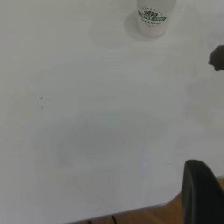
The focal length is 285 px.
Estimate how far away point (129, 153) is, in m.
0.49
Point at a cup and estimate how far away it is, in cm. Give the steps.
Position in the image: (151, 18)
Edge pixels: (137, 18), (169, 18)
Apparent span = 169 - 137 = 32 px
Real span ~ 6.3 cm
Distance = focal length * real span / apparent span = 285 * 6.3 / 32 = 56.1 cm
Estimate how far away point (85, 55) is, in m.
0.58
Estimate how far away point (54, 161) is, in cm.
48.7
